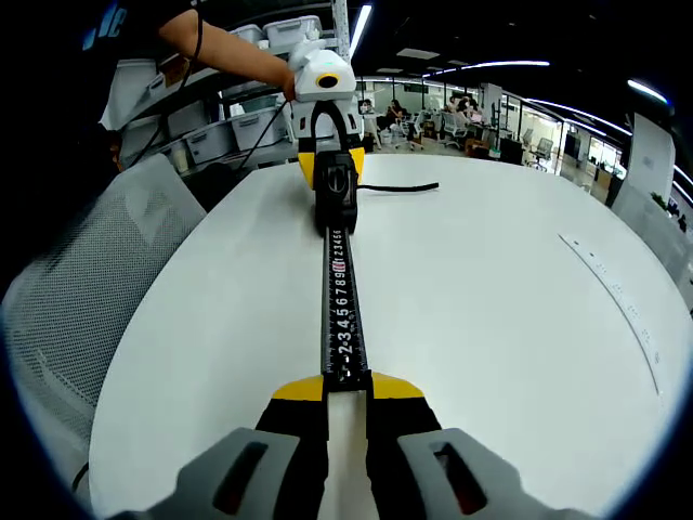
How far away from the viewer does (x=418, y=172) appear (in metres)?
0.435

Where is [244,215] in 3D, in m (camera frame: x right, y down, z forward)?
(-0.167, -0.082, 0.324)

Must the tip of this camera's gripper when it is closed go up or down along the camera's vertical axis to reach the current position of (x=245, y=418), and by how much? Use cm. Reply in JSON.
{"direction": "down", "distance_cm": 2.9}

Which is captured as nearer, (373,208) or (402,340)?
(402,340)

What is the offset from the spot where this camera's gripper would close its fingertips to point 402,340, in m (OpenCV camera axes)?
(0.031, -0.012, 0.022)

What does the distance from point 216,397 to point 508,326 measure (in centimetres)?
21.8

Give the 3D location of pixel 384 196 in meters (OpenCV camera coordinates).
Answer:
(0.051, -0.108, 0.334)

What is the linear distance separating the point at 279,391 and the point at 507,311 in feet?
0.575

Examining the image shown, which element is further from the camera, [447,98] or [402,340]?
[447,98]

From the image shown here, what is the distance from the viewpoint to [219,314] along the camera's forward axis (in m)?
0.171

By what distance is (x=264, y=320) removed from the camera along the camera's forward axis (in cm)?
16.6

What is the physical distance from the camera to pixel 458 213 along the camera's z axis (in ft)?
0.939

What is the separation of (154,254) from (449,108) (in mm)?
5777

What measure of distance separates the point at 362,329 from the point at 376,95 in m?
6.327

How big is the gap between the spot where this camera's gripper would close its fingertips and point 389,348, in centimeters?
2.9

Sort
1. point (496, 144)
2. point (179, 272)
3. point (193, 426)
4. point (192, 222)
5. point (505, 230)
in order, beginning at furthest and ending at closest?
point (496, 144) > point (192, 222) > point (505, 230) > point (179, 272) > point (193, 426)

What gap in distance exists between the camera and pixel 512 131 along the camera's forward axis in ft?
12.246

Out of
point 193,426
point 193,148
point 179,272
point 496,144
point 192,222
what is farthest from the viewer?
point 496,144

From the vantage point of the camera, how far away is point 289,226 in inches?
11.00

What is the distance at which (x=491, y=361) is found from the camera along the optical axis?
125 mm

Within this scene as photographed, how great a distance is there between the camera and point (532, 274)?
0.184 meters

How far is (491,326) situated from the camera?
147mm

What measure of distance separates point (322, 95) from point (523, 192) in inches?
17.12

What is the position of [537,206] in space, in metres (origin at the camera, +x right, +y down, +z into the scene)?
(0.357, -0.117, 0.319)

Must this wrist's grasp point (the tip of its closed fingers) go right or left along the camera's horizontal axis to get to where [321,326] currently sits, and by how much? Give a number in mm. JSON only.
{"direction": "left", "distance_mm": 26}

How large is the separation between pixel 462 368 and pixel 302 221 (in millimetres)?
245
